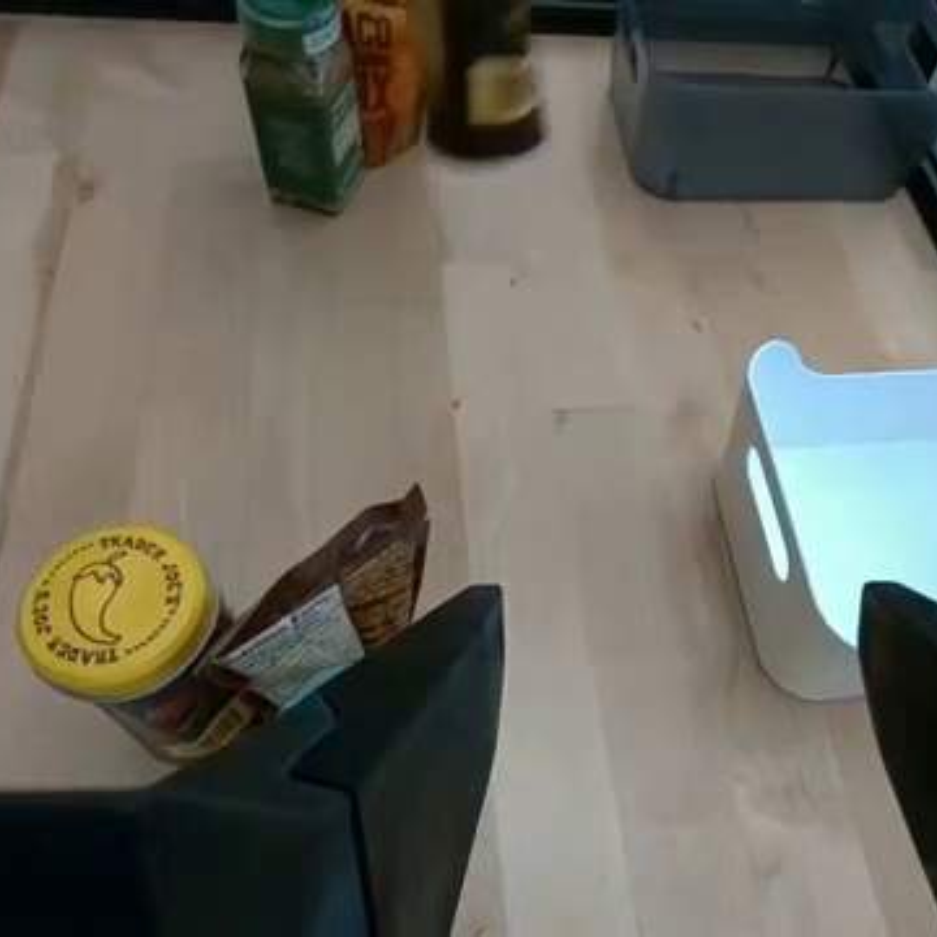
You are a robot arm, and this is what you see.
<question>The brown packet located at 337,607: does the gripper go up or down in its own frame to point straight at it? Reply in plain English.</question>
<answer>You'd move down.</answer>
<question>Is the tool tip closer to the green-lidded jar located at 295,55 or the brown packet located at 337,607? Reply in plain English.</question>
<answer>Looks like the brown packet.</answer>
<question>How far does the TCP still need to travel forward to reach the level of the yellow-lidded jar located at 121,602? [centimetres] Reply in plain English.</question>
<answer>It's 10.6 centimeters.</answer>
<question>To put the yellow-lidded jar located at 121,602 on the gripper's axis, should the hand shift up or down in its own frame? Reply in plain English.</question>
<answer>You'd move down.</answer>
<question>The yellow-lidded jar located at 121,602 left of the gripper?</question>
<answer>Yes.</answer>
